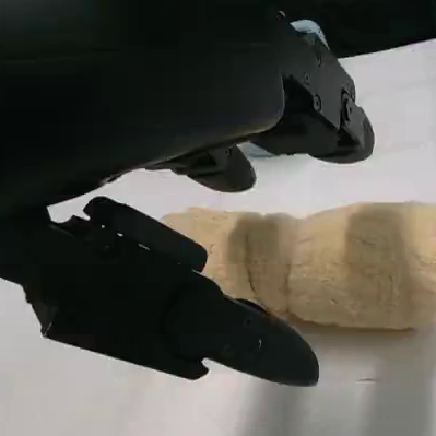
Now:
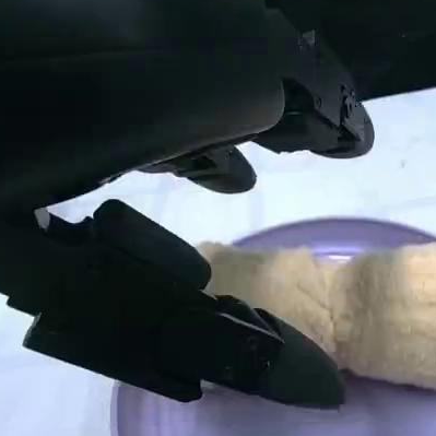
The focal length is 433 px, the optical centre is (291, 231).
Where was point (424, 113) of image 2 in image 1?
out of view
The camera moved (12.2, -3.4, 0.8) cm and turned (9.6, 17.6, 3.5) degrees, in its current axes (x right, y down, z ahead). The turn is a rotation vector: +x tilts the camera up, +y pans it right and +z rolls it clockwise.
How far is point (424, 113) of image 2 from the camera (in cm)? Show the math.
Match in image 1: out of view, so can't triangulate
Depth by eye ~ 46.7 cm
